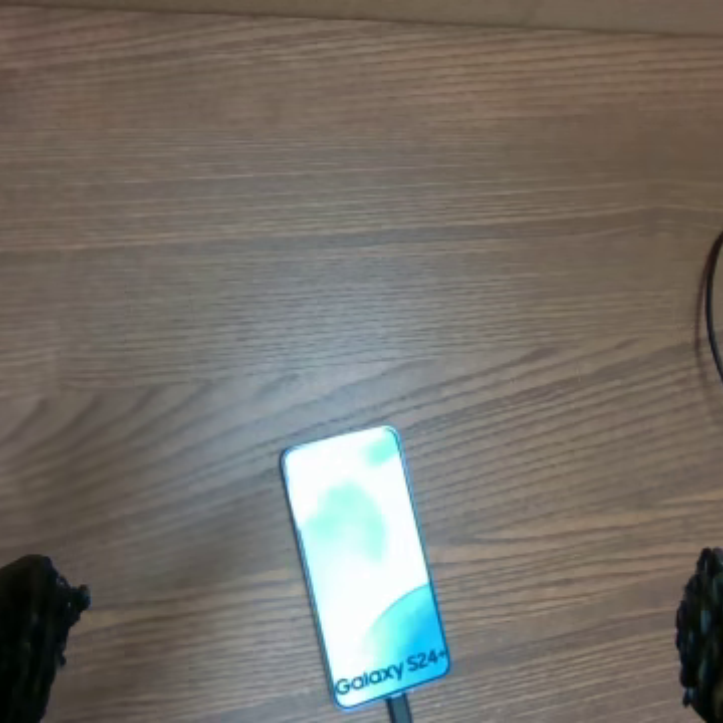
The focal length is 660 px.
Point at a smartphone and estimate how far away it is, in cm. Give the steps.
Pixel: (378, 623)
Opposite edges: (307, 580), (425, 553)
Size in the image = √((425 − 307)² + (580 − 553)²) = 121 px
True size ≈ 7.4 cm
Distance = focal length × true size ÷ size in the image = 660 × 7.4 ÷ 121 = 40.4 cm
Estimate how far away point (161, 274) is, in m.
0.408
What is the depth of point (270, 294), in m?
0.423
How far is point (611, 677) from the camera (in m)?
0.436
